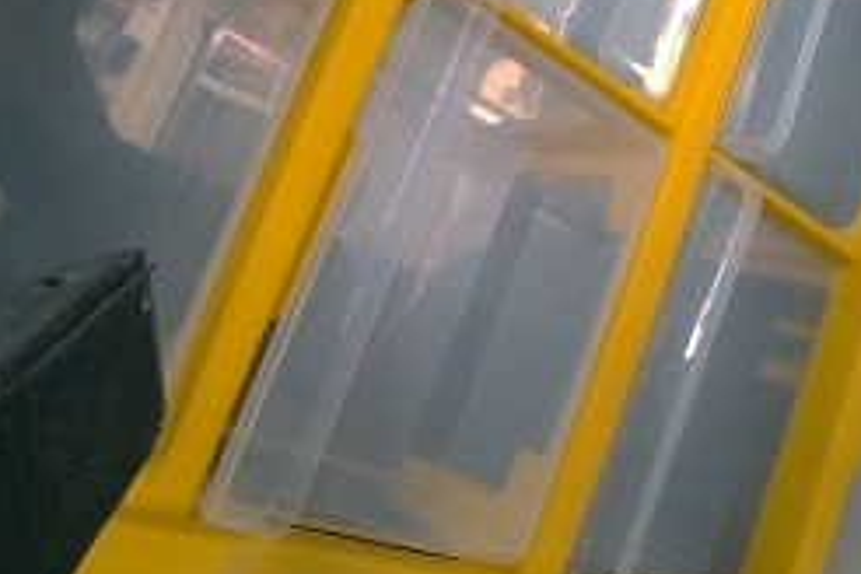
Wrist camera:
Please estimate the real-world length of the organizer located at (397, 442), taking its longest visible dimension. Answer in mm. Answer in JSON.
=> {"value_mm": 114}
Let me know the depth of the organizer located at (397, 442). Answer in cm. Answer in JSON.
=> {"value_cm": 16.4}
